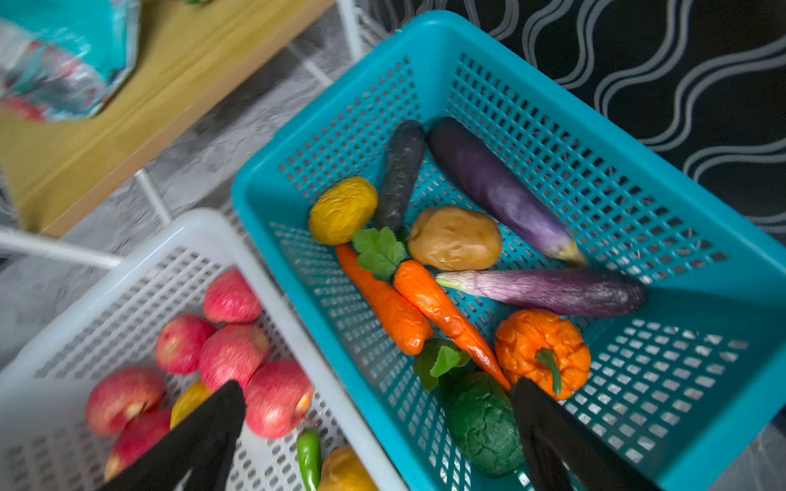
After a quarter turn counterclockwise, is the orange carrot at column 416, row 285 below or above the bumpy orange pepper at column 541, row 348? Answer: below
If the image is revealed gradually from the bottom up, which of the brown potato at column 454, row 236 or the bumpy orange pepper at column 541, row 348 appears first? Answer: the bumpy orange pepper
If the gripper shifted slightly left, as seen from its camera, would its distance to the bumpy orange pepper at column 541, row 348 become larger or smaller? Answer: larger
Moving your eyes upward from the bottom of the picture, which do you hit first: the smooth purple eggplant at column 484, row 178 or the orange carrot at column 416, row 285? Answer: the orange carrot
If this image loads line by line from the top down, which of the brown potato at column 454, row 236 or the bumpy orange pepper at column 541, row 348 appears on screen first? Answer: the brown potato
